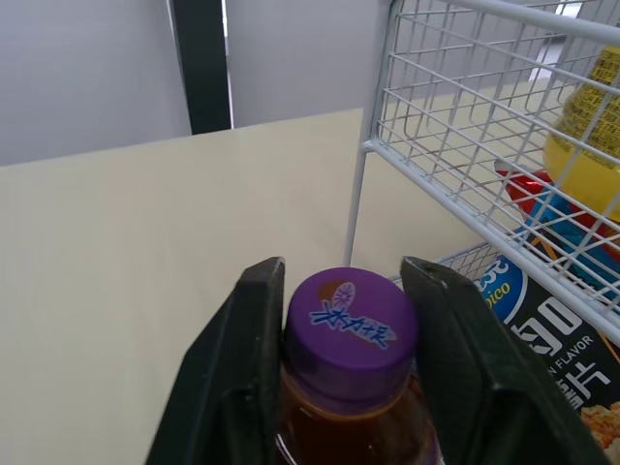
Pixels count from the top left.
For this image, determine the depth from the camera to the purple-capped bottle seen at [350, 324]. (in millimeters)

78 millimetres

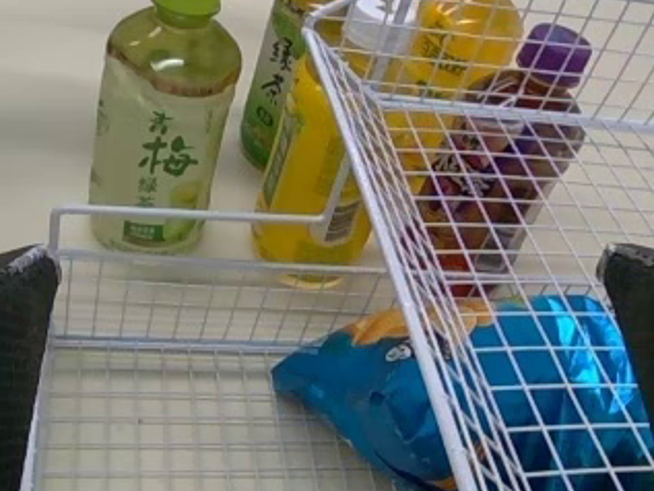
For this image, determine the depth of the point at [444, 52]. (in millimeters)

375 millimetres

